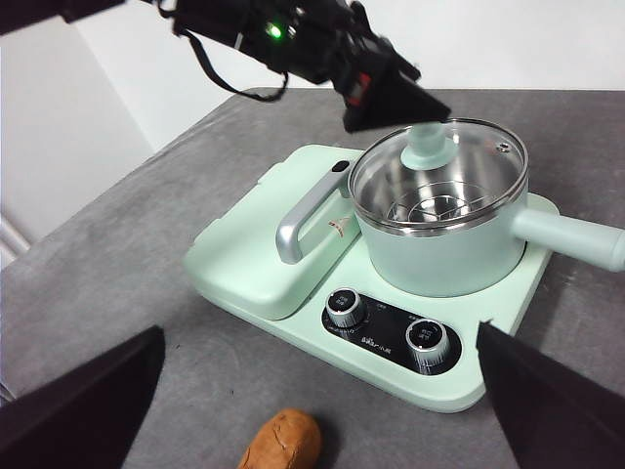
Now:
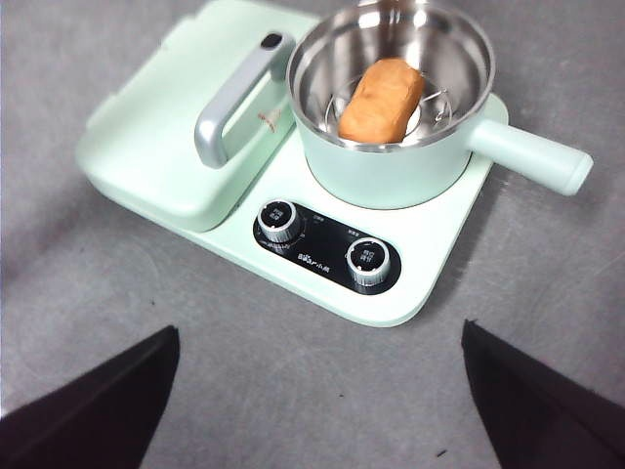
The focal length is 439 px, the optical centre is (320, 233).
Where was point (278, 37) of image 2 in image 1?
[346, 163]
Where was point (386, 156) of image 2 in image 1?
[437, 240]
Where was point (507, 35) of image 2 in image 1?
[557, 155]
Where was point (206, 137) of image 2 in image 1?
[285, 238]
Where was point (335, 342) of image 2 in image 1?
[401, 433]
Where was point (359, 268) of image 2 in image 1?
[419, 347]
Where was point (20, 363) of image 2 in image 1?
hidden
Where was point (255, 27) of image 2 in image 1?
[328, 163]
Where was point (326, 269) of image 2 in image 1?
[388, 350]
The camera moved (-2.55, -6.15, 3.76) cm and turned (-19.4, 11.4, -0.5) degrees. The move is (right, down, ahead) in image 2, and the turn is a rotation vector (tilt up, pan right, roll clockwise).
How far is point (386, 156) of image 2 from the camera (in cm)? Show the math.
In image 1: (437, 240)
Lens distortion: small
Without the rotation = (437, 240) rotated by (19.4, -11.4, 0.5) degrees = (351, 89)
Parallax in y = 89 - 156 = -67 px
Pixels from centre = 89 - 233 = -144 px
Depth = (focal length × move down - pixels from centre × move ahead) / parallax = (439 × (-6.15) - (-144) × 3.76) / (-67) = (-2699.85 - (-541.44)) / (-67) = -2158.41 / (-67) = 32.2 cm
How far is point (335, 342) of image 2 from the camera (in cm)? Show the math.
In image 1: (401, 433)
Lens distortion: small
Without the rotation = (401, 433) rotated by (19.4, -11.4, 0.5) degrees = (308, 270)
Parallax in y = 270 - 342 = -72 px
Pixels from centre = 270 - 233 = 37 px
Depth = (focal length × move down - pixels from centre × move ahead) / parallax = (439 × (-6.15) - 37 × 3.76) / (-72) = (-2699.85 - 139.12) / (-72) = -2838.97 / (-72) = 39.4 cm
